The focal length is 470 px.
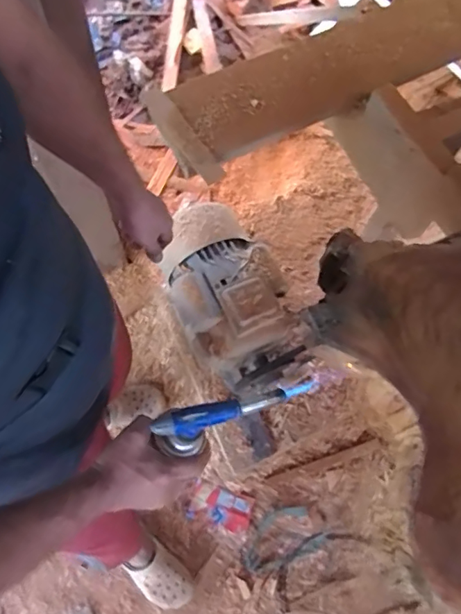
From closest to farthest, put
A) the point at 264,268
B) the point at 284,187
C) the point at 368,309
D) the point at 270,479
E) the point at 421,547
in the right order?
the point at 421,547
the point at 368,309
the point at 264,268
the point at 270,479
the point at 284,187

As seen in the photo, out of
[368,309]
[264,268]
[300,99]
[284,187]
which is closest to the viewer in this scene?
[368,309]

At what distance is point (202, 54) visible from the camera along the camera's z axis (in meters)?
1.78

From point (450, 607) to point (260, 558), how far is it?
0.85 m

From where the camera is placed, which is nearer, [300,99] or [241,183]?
[300,99]

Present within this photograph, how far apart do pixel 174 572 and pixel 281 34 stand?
1895mm

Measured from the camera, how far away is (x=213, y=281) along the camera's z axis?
3.816 ft

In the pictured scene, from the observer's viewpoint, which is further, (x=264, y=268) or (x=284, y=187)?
(x=284, y=187)

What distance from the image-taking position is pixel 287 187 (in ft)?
5.37

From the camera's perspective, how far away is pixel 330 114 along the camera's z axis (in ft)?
3.38

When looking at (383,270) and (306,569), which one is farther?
(306,569)

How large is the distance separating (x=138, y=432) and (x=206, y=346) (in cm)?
62.3

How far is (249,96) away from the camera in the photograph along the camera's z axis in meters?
1.01

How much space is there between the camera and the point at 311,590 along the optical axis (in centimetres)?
124.9

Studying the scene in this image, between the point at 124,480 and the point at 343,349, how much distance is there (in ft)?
1.02

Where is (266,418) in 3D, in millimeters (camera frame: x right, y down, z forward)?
(99, 303, 1279)

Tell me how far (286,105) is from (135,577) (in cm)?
121.0

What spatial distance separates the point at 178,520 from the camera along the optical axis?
51.17 inches

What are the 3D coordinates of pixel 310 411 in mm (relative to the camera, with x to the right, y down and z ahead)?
(221, 287, 1301)

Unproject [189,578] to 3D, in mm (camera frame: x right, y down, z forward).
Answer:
(-105, 692, 1211)

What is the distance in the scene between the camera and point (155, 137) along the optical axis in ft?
5.59

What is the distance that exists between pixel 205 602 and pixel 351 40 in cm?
143.4

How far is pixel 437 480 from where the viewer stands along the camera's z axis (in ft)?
1.84
